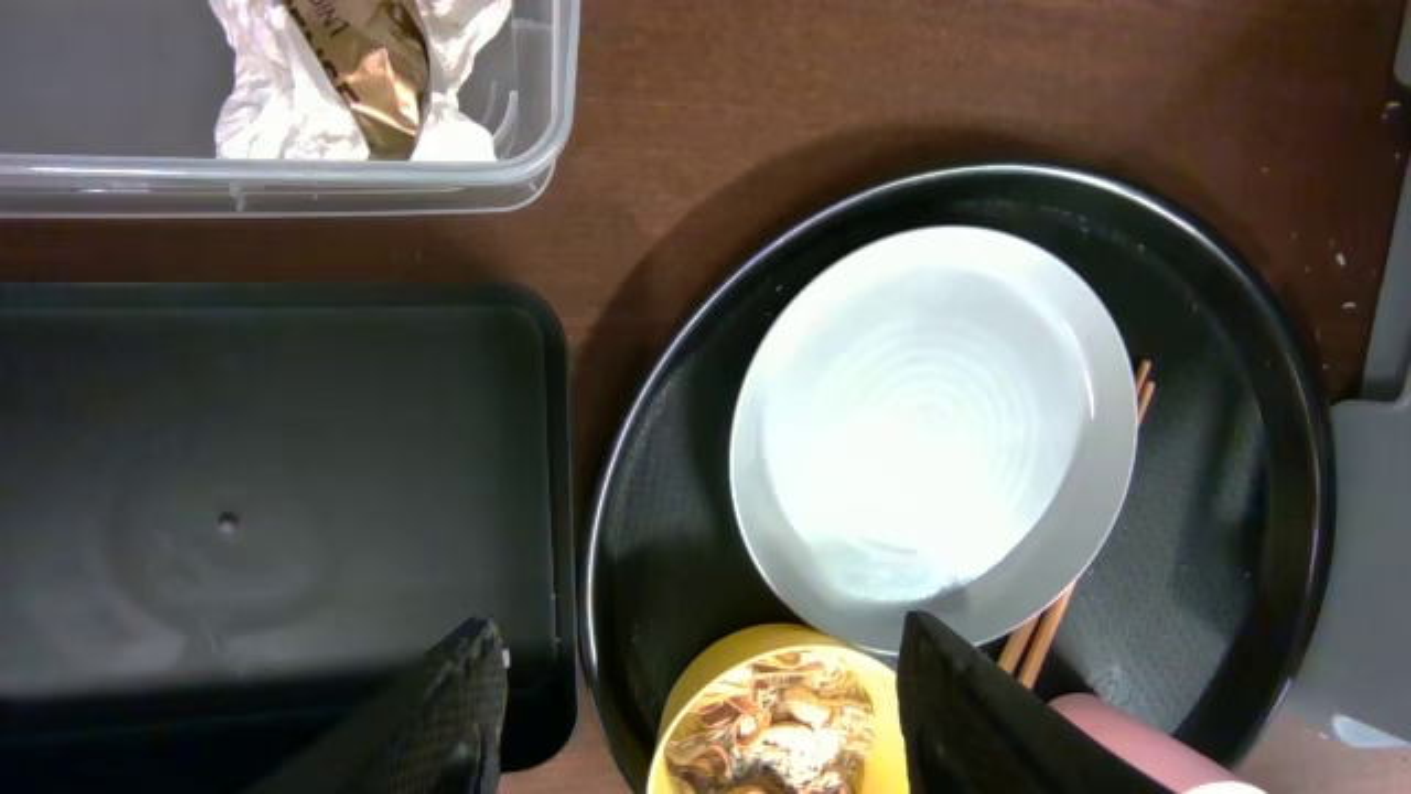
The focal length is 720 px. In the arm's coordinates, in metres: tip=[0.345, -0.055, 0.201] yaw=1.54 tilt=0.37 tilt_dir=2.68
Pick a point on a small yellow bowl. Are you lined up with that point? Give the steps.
Small yellow bowl: pixel (766, 640)
Where the gripper would land: (627, 427)
Error right in the image ≈ 0.058 m
Error up in the image ≈ -0.092 m
Image right, in the arm's axes = (cos(yaw), sin(yaw)) = (cos(1.54), sin(1.54)) = (0.031, 1.000)
Image up, in the arm's axes = (-sin(yaw), cos(yaw)) = (-1.000, 0.031)
Move = error right × image right + error up × image up = 0.058 × (0.031, 1.000) + (-0.092) × (-1.000, 0.031) = (0.094, 0.055) m
Target = tip + move = (0.345, -0.055) + (0.094, 0.055) = (0.439, 0.000) m
Distance to move = √(0.094² + 0.055²) = 0.109 m
Lined up (within 0.02 m)? 0.109 ≥ 0.02, so no
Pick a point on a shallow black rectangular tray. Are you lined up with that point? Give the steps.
Shallow black rectangular tray: pixel (287, 444)
Where the gripper would land: (627, 427)
Error right in the image ≈ -0.130 m
Error up in the image ≈ -0.007 m
Image right, in the arm's axes = (cos(yaw), sin(yaw)) = (cos(1.54), sin(1.54)) = (0.031, 1.000)
Image up, in the arm's axes = (-sin(yaw), cos(yaw)) = (-1.000, 0.031)
Move = error right × image right + error up × image up = -0.130 × (0.031, 1.000) + (-0.007) × (-1.000, 0.031) = (0.003, -0.130) m
Target = tip + move = (0.345, -0.055) + (0.003, -0.130) = (0.348, -0.185) m
Distance to move = √(0.003² + (-0.130)²) = 0.130 m
Lined up (within 0.02 m)? 0.130 ≥ 0.02, so no
